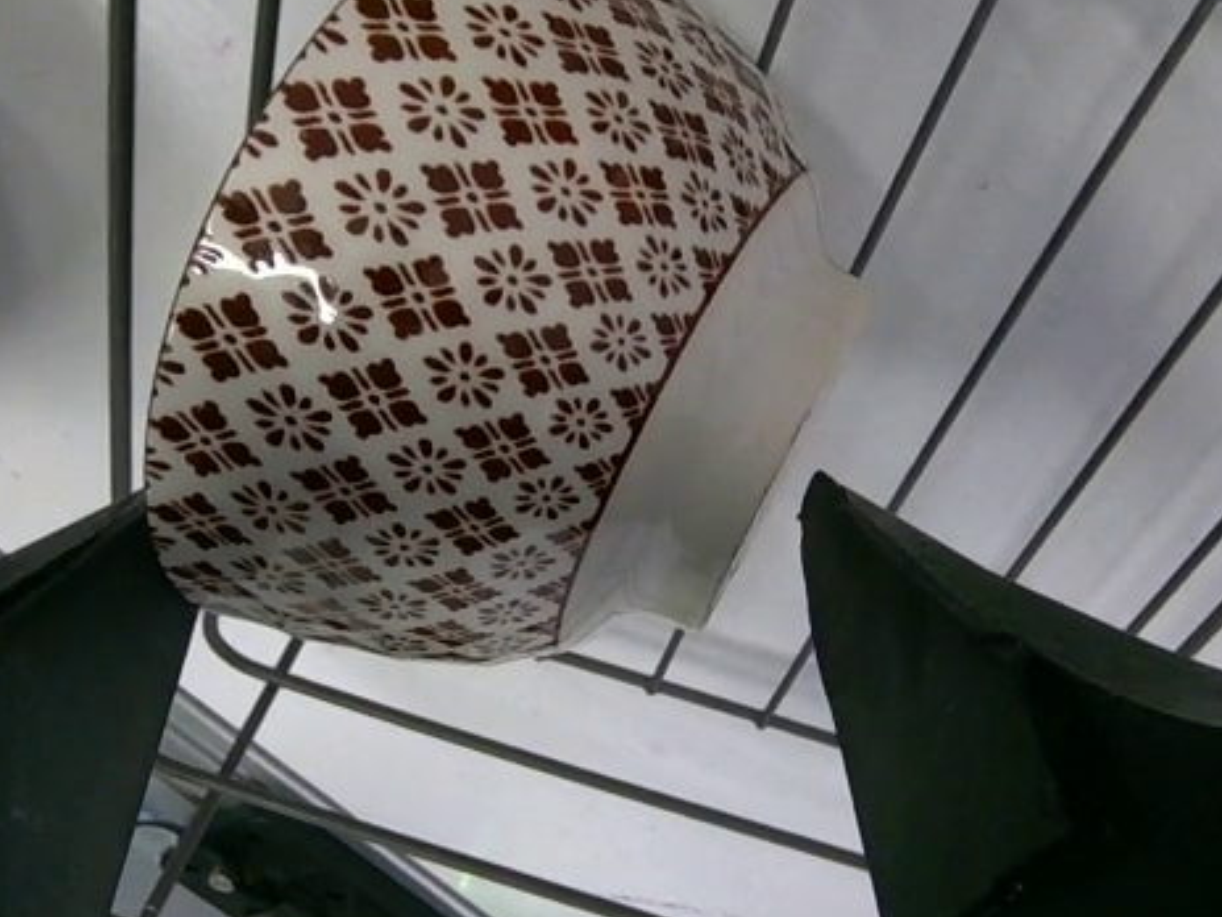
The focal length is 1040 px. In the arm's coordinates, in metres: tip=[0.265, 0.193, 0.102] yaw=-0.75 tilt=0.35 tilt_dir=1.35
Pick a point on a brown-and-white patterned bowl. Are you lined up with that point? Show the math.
Brown-and-white patterned bowl: at (512, 314)
Going straight down, the gripper lands at: (499, 502)
Error right in the picture ≈ 0.008 m
Error up in the picture ≈ 0.046 m
Picture right, in the arm's axes = (cos(yaw), sin(yaw)) = (cos(-0.75), sin(-0.75)) = (0.732, -0.682)
Picture up, in the arm's axes = (-sin(yaw), cos(yaw)) = (0.682, 0.732)
Move = error right × picture right + error up × picture up = 0.008 × (0.732, -0.682) + 0.046 × (0.682, 0.732) = (0.037, 0.028) m
Goal = tip + move = (0.265, 0.193) + (0.037, 0.028) = (0.302, 0.221) m
Distance to move = √(0.037² + 0.028²) = 0.046 m
Lined up (within 0.02 m)? 0.046 ≥ 0.02, so no
